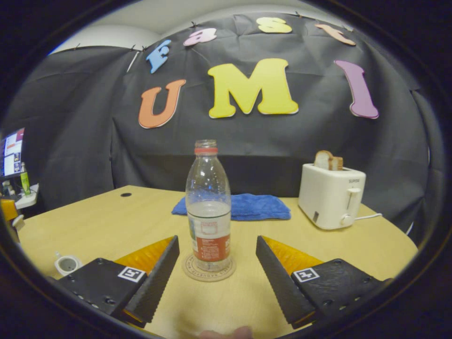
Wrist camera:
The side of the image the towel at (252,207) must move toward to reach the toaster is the right.
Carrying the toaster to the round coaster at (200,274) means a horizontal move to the left in the frame.
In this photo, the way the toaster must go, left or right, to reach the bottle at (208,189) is left.
